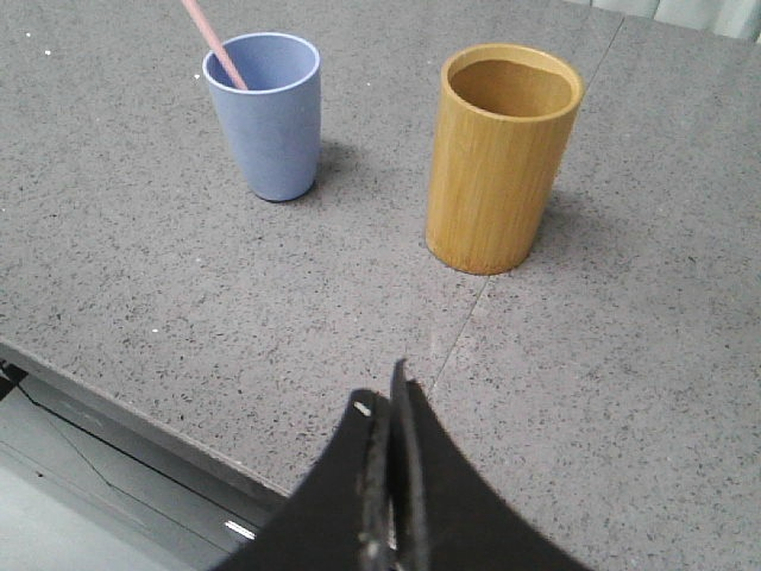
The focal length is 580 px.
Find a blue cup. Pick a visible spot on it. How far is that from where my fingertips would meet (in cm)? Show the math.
Where the fingertips would meet: pixel (391, 432), depth ≈ 11.7 cm
Blue cup: pixel (268, 115), depth ≈ 38.8 cm
Ahead = object depth − fingertip depth = 38.8 − 11.7 = 27.1 cm
Right of the fingertips ≈ -7.5 cm
Down from the fingertips ≈ -13.5 cm
Distance = √(ahead² + right² + down²) = √(27.1² + (-7.5)² + (-13.5)²) = 31.2 cm
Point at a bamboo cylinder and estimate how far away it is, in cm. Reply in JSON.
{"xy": [502, 158], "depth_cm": 33.5}
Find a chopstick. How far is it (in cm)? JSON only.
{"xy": [215, 44], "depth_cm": 40.2}
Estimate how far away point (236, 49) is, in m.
0.42
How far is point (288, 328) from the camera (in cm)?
38.4
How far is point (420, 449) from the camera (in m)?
0.09
